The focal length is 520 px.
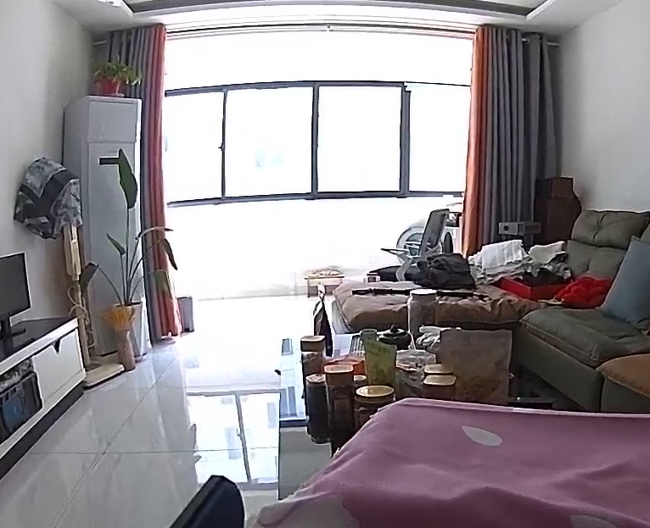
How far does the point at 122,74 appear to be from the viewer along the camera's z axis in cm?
288.6

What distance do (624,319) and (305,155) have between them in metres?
3.08

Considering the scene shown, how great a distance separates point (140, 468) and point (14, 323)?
3.798 ft

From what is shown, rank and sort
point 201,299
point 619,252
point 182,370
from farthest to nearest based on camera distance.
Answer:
point 201,299 > point 182,370 > point 619,252

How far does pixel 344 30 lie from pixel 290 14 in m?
0.42

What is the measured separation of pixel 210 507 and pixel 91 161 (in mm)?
3041

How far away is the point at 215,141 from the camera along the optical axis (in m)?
4.26

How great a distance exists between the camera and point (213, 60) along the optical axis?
3.87 meters

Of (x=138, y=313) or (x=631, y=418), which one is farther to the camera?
(x=138, y=313)

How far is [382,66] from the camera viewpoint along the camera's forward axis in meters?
4.01

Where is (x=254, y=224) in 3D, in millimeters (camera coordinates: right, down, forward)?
(-599, -337, 4345)

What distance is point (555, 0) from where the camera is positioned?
2552 millimetres

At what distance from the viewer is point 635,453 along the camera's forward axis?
27.8 cm

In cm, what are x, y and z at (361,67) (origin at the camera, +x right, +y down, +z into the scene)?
(23.4, -160.4, 404.1)

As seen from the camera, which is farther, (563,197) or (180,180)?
(180,180)

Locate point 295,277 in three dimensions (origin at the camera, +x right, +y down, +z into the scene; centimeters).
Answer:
(-24.5, 10.8, 435.2)

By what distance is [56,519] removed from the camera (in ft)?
4.23

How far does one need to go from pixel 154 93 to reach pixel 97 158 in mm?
612

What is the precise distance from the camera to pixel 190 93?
13.557ft

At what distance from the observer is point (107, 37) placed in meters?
3.06

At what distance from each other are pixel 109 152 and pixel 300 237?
1.94 metres

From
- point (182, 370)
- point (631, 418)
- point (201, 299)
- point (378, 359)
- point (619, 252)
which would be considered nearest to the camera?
point (631, 418)
